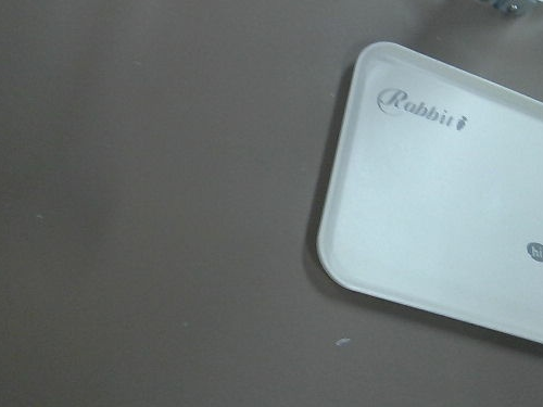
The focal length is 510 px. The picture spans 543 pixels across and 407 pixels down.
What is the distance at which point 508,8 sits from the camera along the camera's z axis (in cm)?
49.8

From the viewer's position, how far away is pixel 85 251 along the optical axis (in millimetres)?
329

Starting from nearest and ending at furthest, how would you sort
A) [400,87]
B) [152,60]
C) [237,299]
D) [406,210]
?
1. [237,299]
2. [152,60]
3. [406,210]
4. [400,87]

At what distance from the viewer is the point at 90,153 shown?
0.347 metres

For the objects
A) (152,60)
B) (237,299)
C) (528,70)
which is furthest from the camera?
(528,70)

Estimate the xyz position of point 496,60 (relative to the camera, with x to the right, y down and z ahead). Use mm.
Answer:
(216, -137, 483)

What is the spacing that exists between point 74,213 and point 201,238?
8.5cm

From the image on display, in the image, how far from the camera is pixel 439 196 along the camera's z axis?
1.376 feet

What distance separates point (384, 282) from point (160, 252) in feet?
0.552

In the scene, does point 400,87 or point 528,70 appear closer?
point 400,87

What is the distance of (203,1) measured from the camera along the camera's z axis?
16.05 inches

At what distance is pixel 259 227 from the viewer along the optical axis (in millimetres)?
368

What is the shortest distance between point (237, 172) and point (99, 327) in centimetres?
14.3

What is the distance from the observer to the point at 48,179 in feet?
1.097

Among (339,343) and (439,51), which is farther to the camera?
(439,51)

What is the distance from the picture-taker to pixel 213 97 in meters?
0.386

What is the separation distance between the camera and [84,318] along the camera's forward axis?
31.7cm

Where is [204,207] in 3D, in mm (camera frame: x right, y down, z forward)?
(-48, 3, 360)

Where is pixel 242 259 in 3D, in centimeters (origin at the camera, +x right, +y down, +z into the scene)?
(-2.0, 4.0, 35.7)

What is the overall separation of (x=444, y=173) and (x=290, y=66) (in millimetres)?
158

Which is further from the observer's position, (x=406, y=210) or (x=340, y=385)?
(x=406, y=210)

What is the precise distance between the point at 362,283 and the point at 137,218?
0.169m

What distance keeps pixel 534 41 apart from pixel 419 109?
6.75 inches
